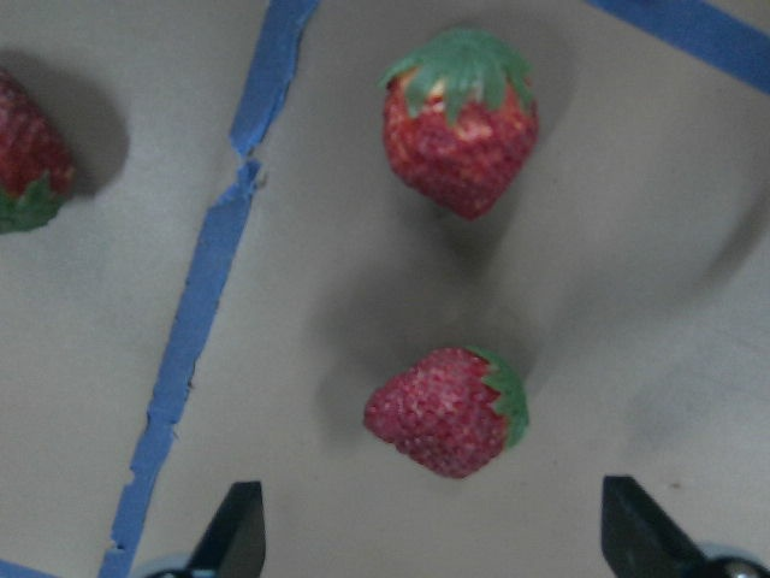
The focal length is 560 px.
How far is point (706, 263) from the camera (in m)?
0.138
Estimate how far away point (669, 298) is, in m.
0.142
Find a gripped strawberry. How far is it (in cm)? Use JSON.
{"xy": [450, 412], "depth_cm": 12.7}
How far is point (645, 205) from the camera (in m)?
0.132
